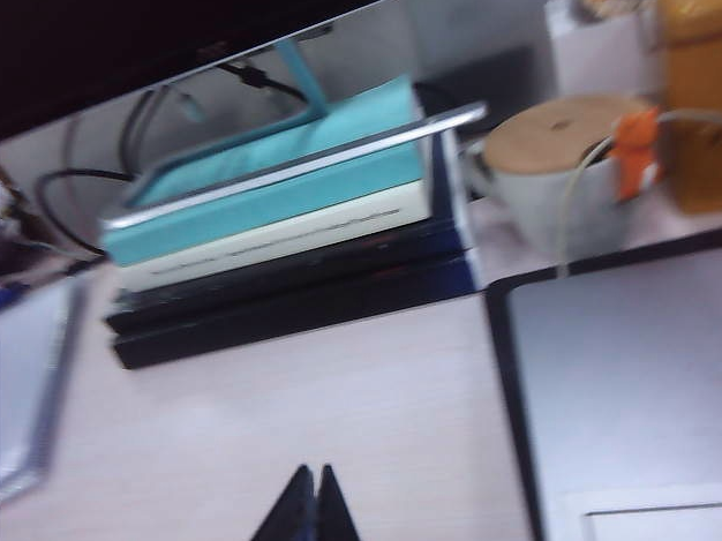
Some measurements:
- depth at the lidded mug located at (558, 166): 29.9 centimeters.
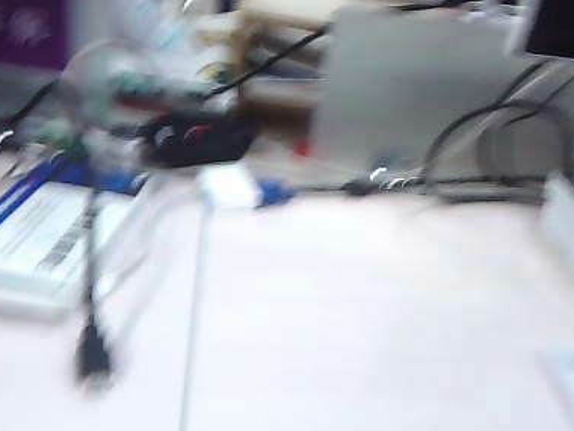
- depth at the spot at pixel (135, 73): 68.5 centimeters.
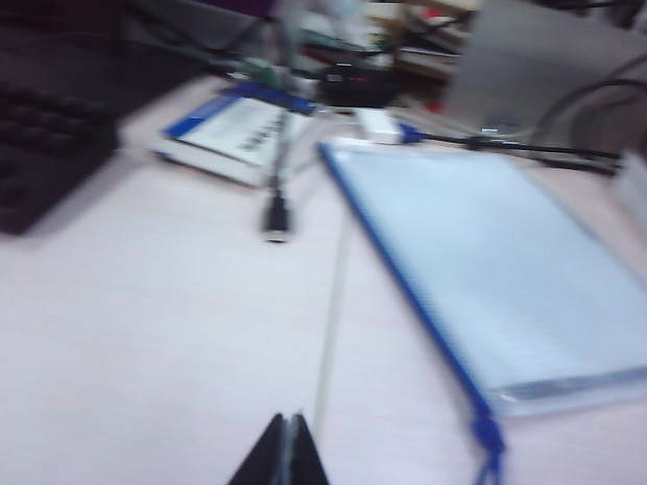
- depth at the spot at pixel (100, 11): 53.6 centimeters.
